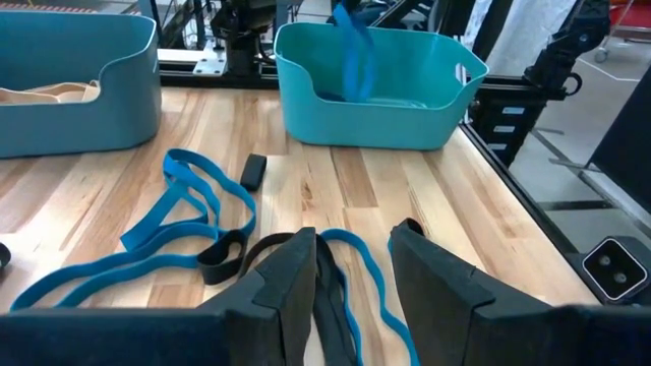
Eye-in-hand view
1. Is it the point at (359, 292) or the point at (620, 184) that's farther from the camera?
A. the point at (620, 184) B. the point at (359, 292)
A
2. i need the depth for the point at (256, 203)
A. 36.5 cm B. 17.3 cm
A
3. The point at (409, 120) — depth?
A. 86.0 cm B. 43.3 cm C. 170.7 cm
B
